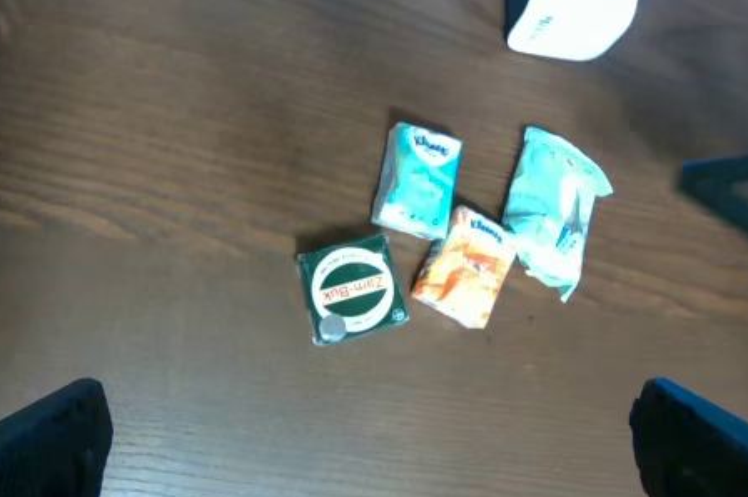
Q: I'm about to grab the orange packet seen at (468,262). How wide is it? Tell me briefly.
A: 5.4 cm
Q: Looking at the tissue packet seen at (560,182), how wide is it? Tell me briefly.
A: About 6.0 cm.
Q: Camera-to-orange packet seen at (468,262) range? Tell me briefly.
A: Maybe 37.5 cm.
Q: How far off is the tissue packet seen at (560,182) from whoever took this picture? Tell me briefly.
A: That's 40.0 cm.
